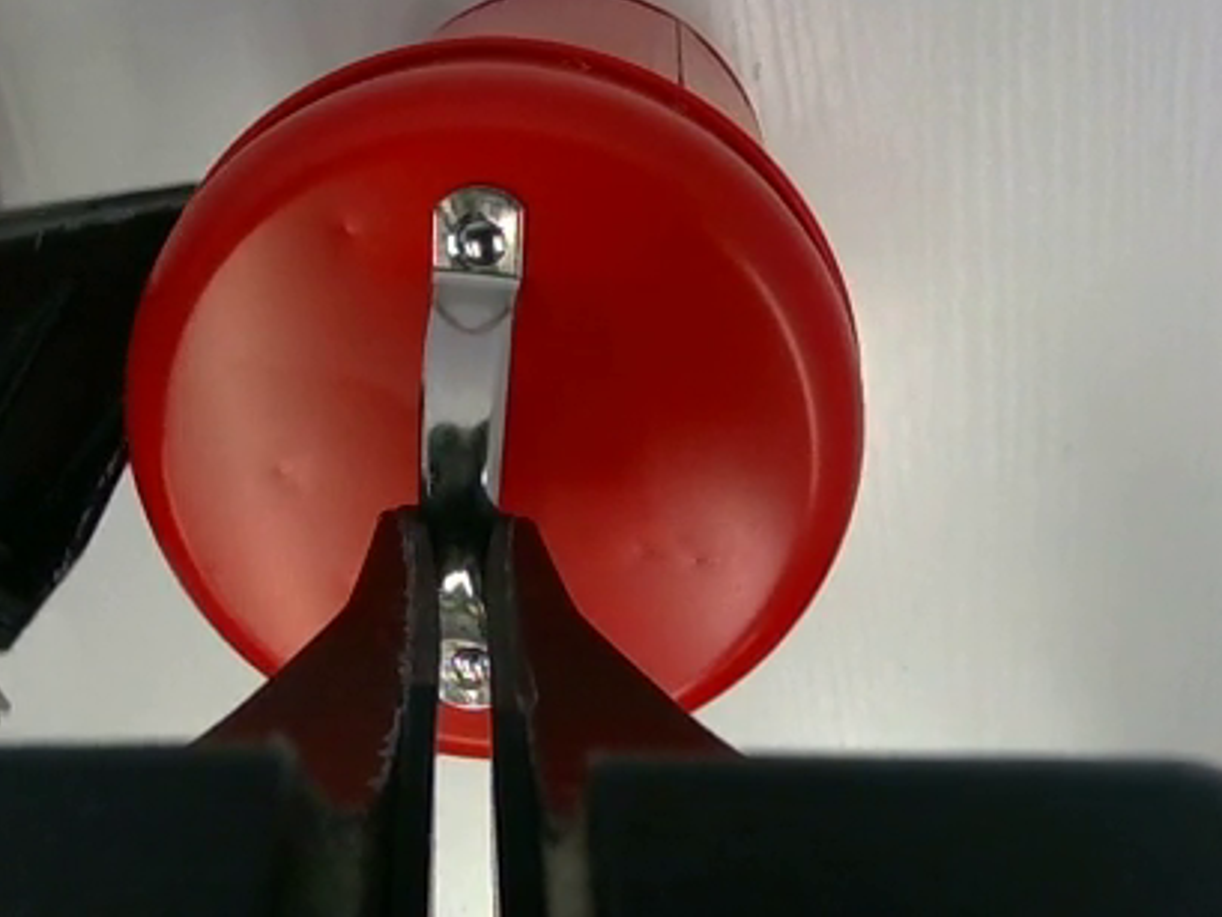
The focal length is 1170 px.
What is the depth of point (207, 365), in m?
0.163
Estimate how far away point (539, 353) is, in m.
0.158
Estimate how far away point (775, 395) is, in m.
0.157
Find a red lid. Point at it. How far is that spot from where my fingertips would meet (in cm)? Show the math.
Where the fingertips would meet: pixel (467, 544), depth ≈ 14.9 cm
Red lid: pixel (685, 371), depth ≈ 15.7 cm
Forward = object depth - fingertip depth = 15.7 - 14.9 = 0.8 cm
Right of the fingertips ≈ 2.9 cm
Down from the fingertips ≈ -2.2 cm
Total distance = √(forward² + right² + down²) = √(0.8² + 2.9² + (-2.2)²) = 3.7 cm
